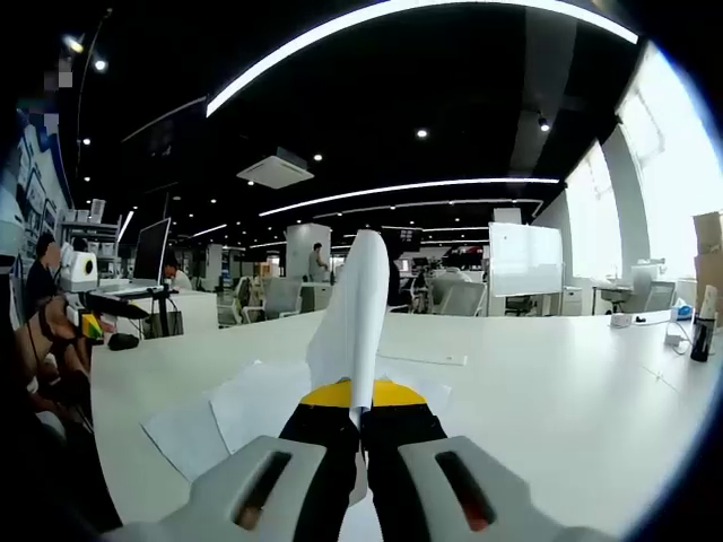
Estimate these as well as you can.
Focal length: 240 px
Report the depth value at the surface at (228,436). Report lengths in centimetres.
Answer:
19.9 cm
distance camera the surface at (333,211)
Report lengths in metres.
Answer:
5.196 m
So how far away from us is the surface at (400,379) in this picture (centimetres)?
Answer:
40.4 cm
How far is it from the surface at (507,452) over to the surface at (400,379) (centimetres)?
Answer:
25.2 cm
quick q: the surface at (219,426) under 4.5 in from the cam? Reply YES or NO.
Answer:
NO
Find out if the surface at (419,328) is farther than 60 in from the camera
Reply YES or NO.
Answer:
NO
